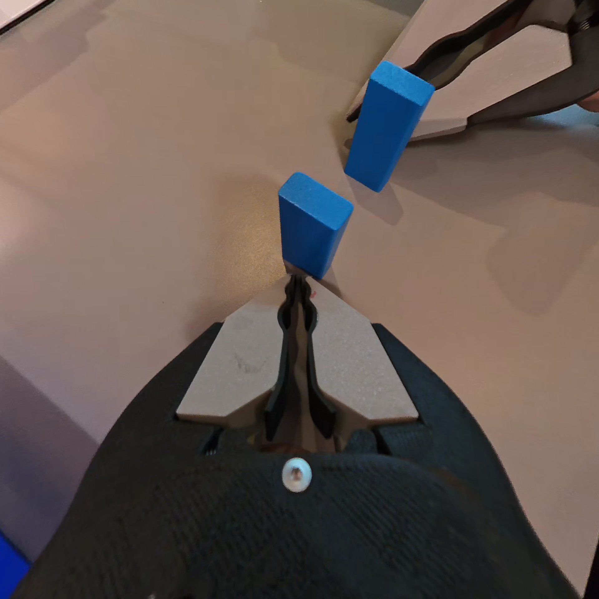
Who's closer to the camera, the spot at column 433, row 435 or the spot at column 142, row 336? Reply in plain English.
Of the spot at column 142, row 336 and the spot at column 433, row 435, the one nearer the lens is the spot at column 433, row 435.
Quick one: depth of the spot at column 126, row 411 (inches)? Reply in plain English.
Looking through the camera, the spot at column 126, row 411 is about 2.6 inches away.
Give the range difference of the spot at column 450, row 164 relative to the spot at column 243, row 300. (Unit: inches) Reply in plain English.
The spot at column 450, row 164 sits deeper in the scene than the spot at column 243, row 300, by 1.2 inches.
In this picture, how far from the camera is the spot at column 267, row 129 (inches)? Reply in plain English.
In this image, the depth of the spot at column 267, row 129 is roughly 7.3 inches.
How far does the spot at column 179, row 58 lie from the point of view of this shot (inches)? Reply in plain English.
The range from the camera to the spot at column 179, row 58 is 7.8 inches.
